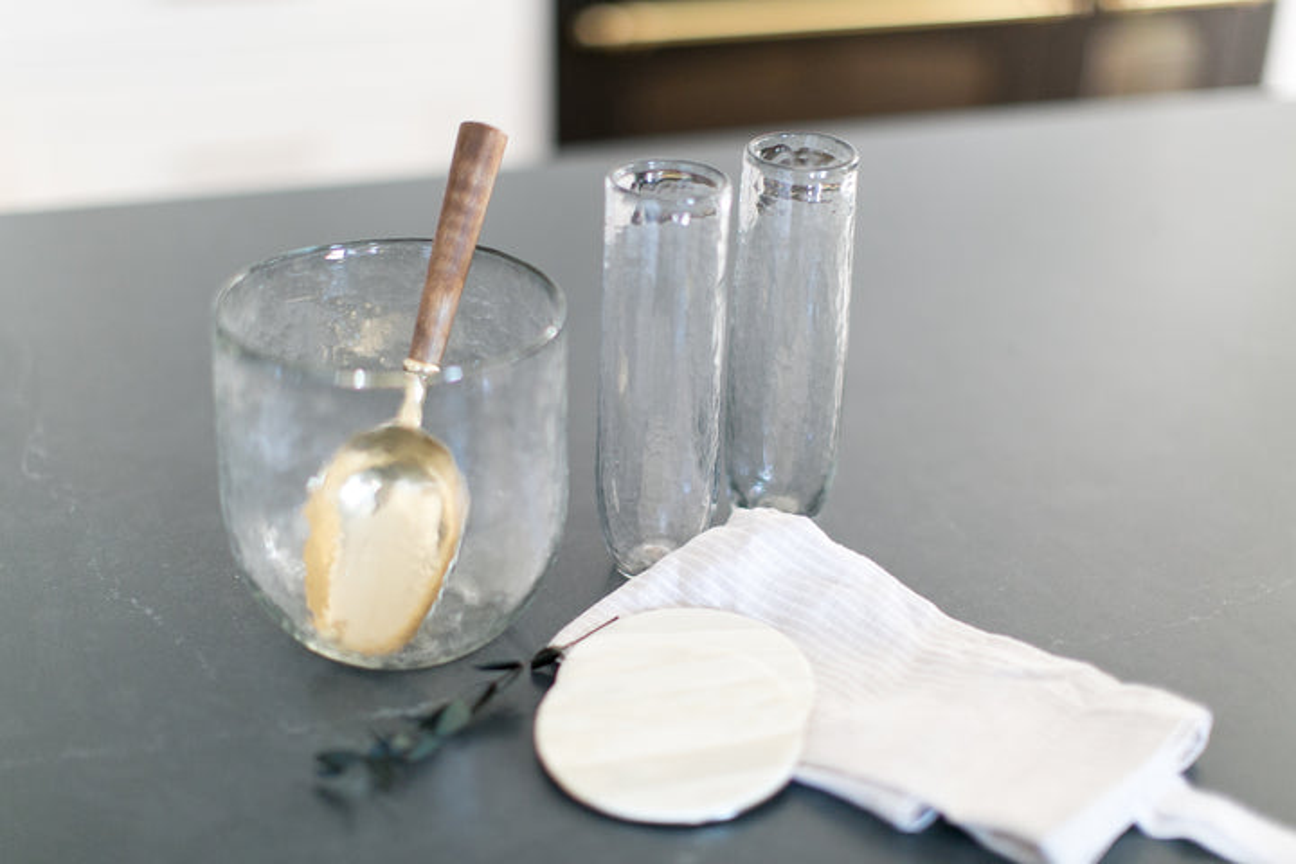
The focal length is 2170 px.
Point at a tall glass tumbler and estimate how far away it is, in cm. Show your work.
Position in the image: (659, 355)
Opposite edges: (645, 567), (670, 161)
Size in pixels = √((670 - 645)² + (567 - 161)²) = 407 px
True size ≈ 16.7 cm
Depth = focal length · true size / size in pixels = 2170 · 16.7 / 407 = 89.0 cm
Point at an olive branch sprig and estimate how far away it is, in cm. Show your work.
Position in the image: (423, 733)
Opposite edges: (319, 791), (614, 618)
Size in pixels = √((614 - 319)² + (791 - 618)²) = 342 px
True size ≈ 12.7 cm
Depth = focal length · true size / size in pixels = 2170 · 12.7 / 342 = 80.6 cm
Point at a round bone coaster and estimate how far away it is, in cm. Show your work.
Position in the image: (675, 717)
Opposite edges: (535, 742), (812, 692)
Size in pixels = √((812 - 535)² + (742 - 692)²) = 281 px
True size ≈ 10.5 cm
Depth = focal length · true size / size in pixels = 2170 · 10.5 / 281 = 81.1 cm
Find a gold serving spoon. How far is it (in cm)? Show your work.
Position in the image: (400, 461)
Opposite edges: (353, 648), (483, 126)
Size in pixels = √((483 - 353)² + (648 - 126)²) = 538 px
True size ≈ 20.4 cm
Depth = focal length · true size / size in pixels = 2170 · 20.4 / 538 = 82.3 cm
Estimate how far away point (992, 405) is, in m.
1.083
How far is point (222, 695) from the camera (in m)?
0.841
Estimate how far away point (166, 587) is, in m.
0.907
